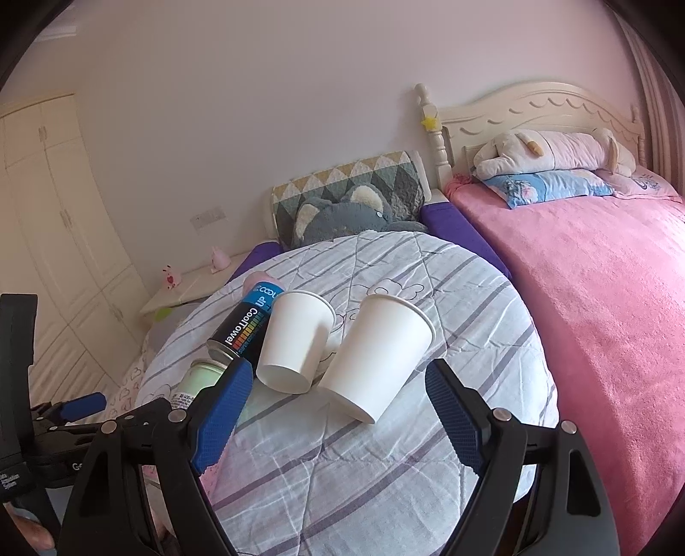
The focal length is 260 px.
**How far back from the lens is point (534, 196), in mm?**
Approx. 734 millimeters

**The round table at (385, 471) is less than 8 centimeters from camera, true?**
No

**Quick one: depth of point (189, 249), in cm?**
Approx. 154.0 centimeters

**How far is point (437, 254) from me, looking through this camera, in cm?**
Approx. 37.5 centimeters

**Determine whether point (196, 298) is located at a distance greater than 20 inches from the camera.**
Yes

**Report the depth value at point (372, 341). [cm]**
Approx. 19.1 centimeters

